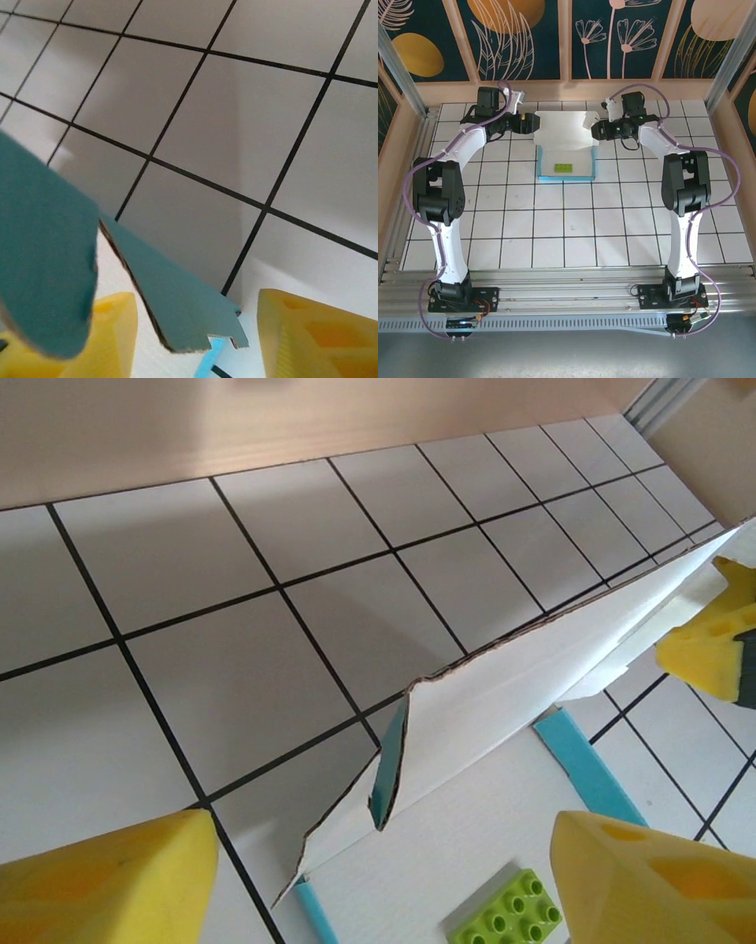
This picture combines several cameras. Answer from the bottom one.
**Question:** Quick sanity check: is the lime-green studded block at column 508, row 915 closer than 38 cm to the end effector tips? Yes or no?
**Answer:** Yes

